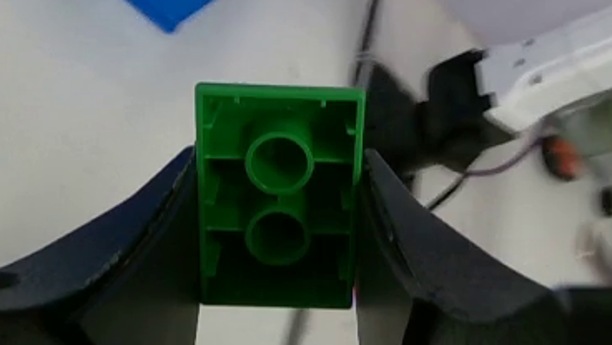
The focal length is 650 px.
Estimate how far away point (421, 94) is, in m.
0.756
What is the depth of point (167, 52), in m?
0.516
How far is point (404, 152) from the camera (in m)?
0.621
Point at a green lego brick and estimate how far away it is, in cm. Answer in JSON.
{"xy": [280, 195], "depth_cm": 12.8}
